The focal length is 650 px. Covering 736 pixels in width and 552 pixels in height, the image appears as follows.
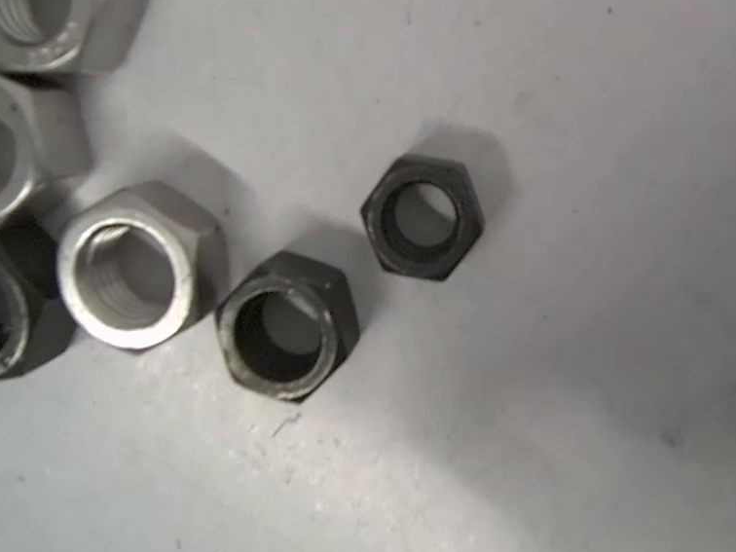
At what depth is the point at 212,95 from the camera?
0.380 ft

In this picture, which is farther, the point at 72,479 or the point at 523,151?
the point at 72,479

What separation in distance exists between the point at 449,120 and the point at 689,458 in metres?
0.07

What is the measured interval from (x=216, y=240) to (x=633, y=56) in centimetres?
7.6

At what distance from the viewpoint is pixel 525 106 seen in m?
0.10

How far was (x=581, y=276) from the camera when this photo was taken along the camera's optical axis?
10.8 cm

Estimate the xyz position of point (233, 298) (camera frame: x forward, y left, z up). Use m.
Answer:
(0.111, 0.020, -0.003)

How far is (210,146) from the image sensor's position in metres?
0.12

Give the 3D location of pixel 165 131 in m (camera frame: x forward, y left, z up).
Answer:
(0.120, 0.034, 0.024)

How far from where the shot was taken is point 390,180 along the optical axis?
0.10 meters

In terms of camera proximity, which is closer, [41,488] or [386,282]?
[386,282]

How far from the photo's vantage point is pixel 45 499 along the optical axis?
14.1 centimetres

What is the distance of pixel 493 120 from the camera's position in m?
0.10

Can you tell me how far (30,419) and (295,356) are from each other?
5.5 centimetres

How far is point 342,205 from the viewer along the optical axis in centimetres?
11.5

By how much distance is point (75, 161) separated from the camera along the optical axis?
0.12 m

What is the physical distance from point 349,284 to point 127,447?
53mm

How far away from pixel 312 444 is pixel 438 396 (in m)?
0.03

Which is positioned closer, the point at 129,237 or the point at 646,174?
the point at 646,174

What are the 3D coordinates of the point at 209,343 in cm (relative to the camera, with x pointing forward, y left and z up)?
(12.6, 2.7, -1.1)

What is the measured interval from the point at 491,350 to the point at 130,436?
70 mm
